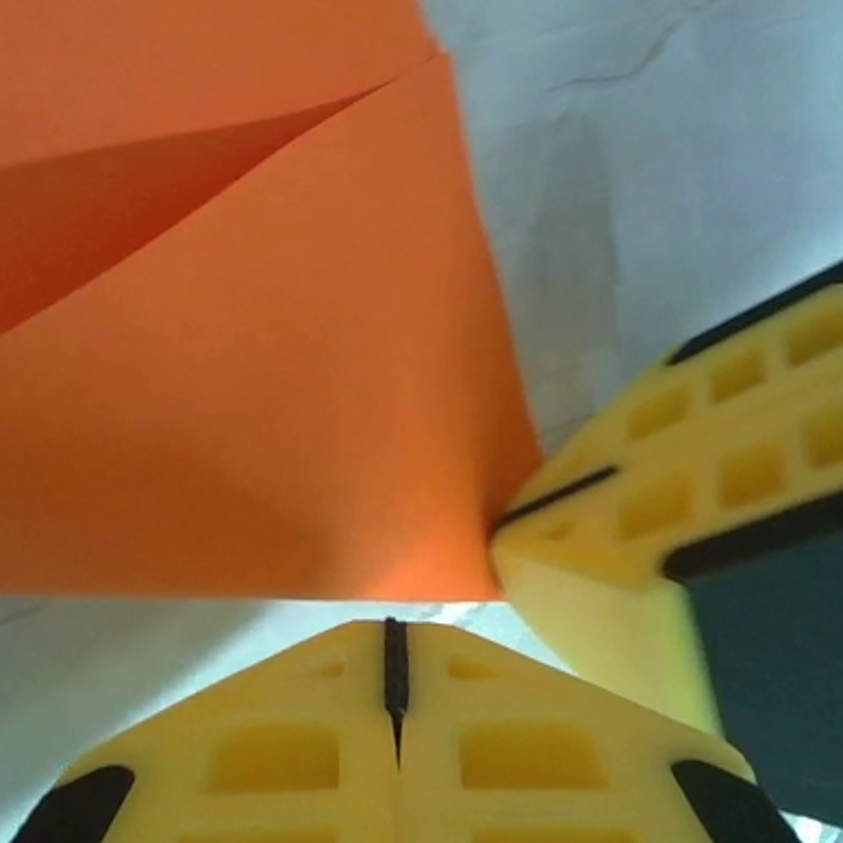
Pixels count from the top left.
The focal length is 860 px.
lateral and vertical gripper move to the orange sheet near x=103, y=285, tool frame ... left by 28 mm; up by 43 mm
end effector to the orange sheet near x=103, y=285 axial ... 6 mm
